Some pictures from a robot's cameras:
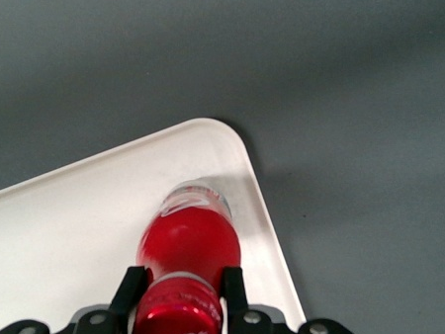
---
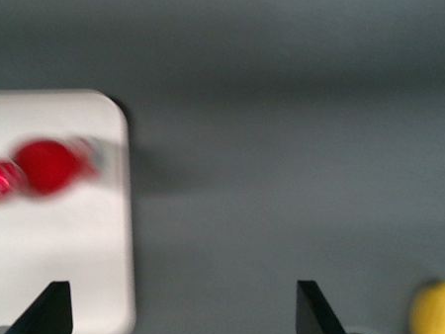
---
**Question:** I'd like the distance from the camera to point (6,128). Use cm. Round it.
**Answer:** 38

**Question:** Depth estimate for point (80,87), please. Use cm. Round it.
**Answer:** 38

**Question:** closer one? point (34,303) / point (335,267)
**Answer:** point (34,303)

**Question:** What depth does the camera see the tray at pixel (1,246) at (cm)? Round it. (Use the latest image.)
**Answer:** 39

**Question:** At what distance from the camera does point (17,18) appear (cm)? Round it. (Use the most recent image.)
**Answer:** 37

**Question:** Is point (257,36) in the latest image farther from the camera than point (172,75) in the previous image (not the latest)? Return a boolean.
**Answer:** True

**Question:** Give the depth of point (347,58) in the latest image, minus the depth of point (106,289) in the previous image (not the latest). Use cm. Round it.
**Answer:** 10

